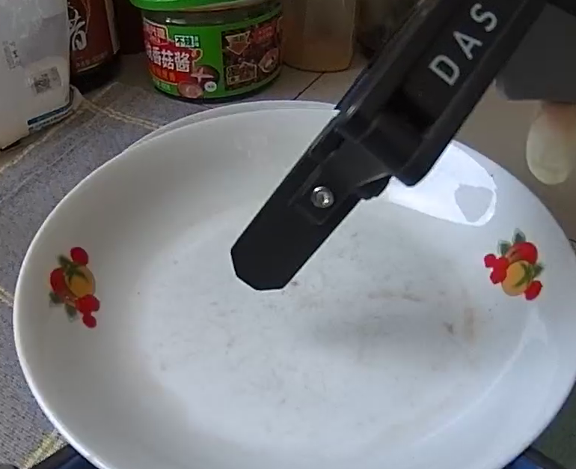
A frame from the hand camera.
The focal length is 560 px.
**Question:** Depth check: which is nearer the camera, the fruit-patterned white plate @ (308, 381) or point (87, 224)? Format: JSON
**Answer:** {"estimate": "fruit-patterned white plate @ (308, 381)"}

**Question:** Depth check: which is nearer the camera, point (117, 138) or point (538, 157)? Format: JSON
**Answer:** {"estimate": "point (538, 157)"}

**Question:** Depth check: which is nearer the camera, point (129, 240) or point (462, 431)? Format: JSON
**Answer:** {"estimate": "point (462, 431)"}

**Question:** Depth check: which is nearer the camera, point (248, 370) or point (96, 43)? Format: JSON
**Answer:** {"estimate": "point (248, 370)"}

